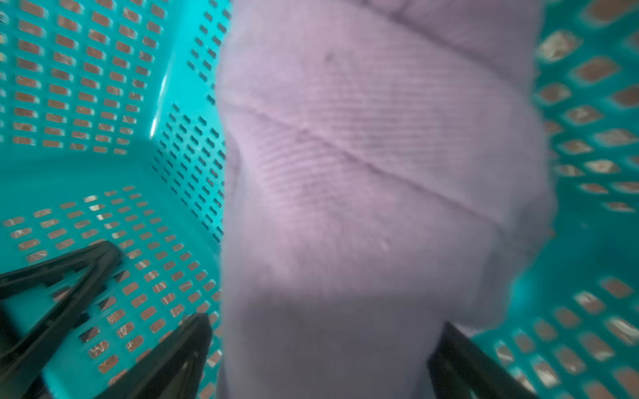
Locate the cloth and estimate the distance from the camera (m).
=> (363, 155), 0.056 metres
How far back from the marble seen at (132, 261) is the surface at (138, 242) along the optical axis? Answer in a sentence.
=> I'd need a view that shows the marble, and this one doesn't.
